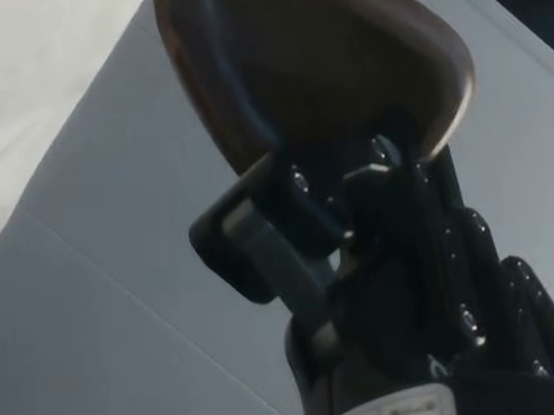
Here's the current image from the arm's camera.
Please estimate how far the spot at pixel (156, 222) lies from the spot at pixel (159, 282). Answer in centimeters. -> 11.7 cm.
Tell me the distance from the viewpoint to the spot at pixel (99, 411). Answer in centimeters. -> 160.8 cm.
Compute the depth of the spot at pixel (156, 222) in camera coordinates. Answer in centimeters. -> 151.3 cm.
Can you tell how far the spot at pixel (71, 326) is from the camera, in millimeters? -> 1577 mm.
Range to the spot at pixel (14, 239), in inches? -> 61.0 in.
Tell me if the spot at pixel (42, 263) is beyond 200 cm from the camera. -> Nope.
